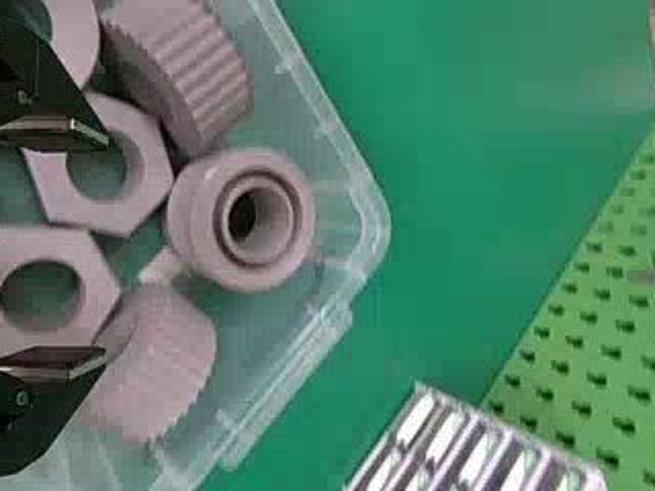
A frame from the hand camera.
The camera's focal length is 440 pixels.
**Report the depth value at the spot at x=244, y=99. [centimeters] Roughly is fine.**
29 centimeters

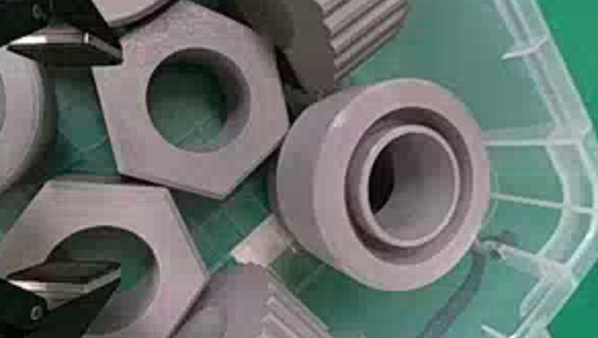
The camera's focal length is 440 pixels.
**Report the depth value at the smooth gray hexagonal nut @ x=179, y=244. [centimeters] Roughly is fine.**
21 centimeters

